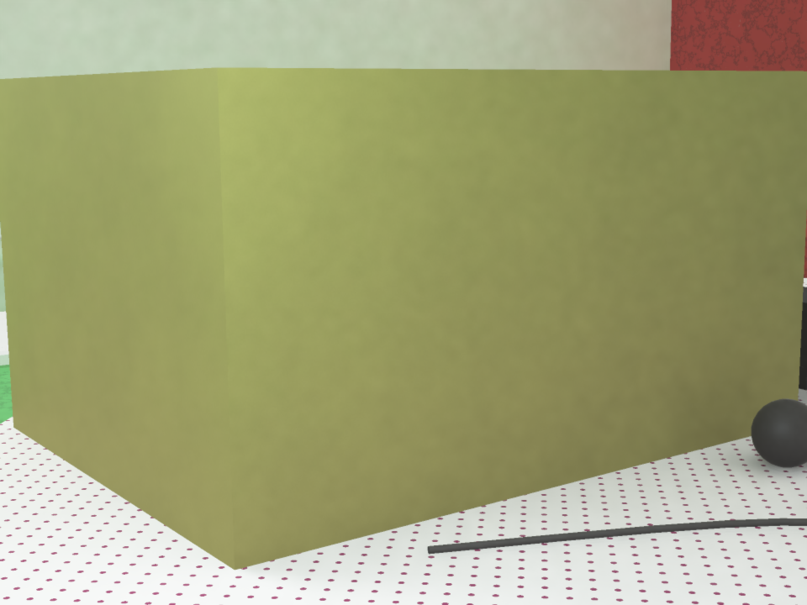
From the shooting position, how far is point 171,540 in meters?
0.580

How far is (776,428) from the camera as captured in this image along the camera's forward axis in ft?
2.192

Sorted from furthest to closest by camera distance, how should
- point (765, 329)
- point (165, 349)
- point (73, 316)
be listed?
1. point (765, 329)
2. point (73, 316)
3. point (165, 349)

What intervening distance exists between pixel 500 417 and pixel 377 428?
3.03 inches

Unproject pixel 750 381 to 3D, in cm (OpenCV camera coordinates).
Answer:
(21.0, 4.8, 74.0)

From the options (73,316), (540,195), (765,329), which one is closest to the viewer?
(540,195)

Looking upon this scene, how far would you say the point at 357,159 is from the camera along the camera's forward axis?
1.815 ft

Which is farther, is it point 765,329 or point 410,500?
point 765,329

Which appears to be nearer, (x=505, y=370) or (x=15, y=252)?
(x=505, y=370)

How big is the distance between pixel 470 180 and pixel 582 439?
164mm

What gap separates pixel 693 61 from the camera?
17.915 ft

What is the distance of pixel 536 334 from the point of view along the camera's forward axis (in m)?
0.632

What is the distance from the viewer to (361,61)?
4.758 m

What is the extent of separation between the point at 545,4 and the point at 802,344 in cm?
451.7

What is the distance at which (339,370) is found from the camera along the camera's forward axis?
562 mm

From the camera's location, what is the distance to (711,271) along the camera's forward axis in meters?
0.706

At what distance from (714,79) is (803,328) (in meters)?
0.248

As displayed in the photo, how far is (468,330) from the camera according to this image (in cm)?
60.5

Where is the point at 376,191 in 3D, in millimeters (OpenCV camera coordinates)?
(-13, -51, 561)

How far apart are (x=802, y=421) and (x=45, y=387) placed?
43.5 cm

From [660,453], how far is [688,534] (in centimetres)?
12.2

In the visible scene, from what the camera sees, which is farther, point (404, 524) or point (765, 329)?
point (765, 329)

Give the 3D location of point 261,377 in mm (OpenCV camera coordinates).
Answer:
(-63, 33, 538)
